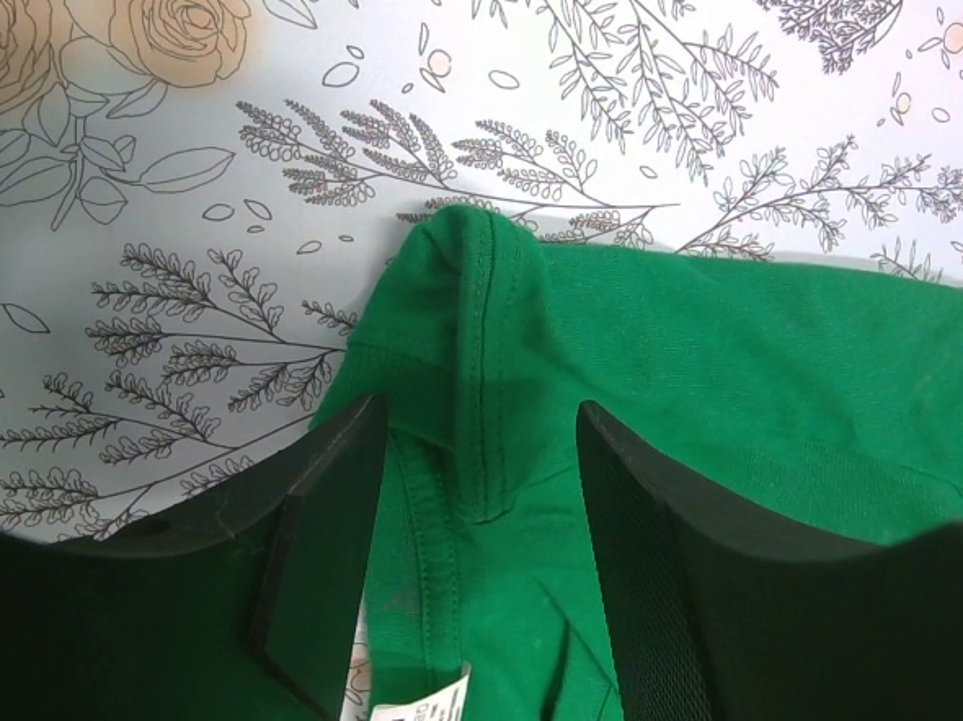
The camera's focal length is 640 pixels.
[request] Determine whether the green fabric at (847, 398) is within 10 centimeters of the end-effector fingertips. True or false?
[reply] false
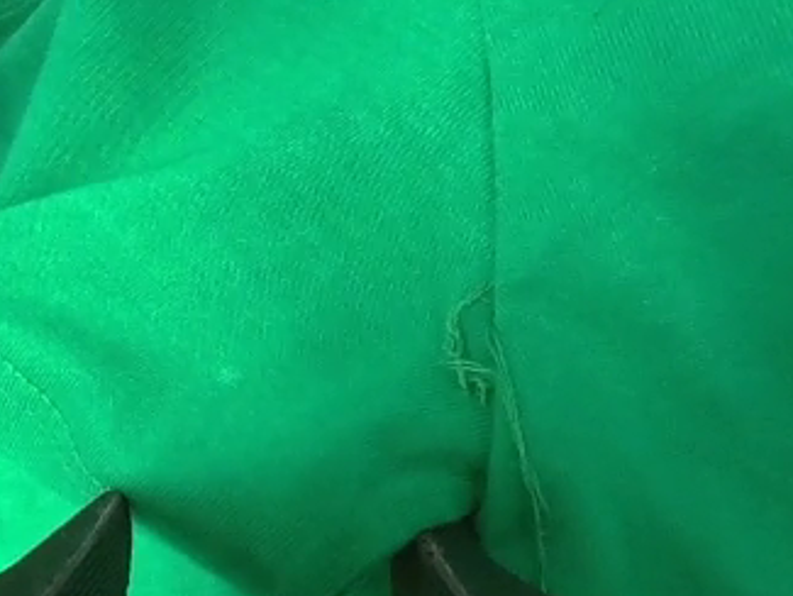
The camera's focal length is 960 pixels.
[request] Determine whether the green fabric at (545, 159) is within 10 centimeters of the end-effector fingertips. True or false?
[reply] true
